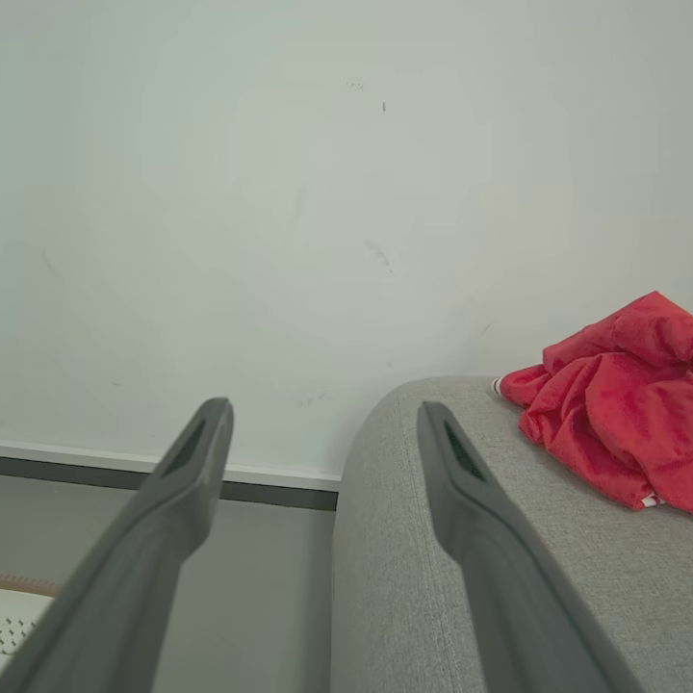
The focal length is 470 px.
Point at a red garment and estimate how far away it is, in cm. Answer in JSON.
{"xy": [633, 412], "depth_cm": 31.8}
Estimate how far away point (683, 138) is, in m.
0.518
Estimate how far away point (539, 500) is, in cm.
32.8
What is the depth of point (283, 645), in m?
0.579
